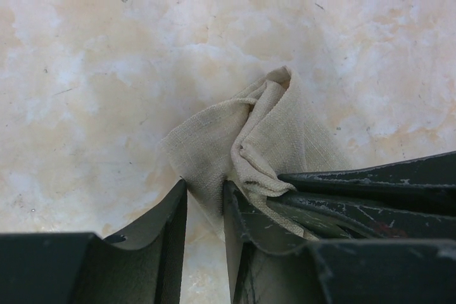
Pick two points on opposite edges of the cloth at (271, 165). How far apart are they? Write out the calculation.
True span ≈ 8.4 cm
Edges: (202, 206), (329, 132)
Span in pixels = sqrt((329 - 202)^2 + (206 - 132)^2) = 147 px
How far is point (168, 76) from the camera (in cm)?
16.9
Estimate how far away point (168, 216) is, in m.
0.093
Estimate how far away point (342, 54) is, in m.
0.187
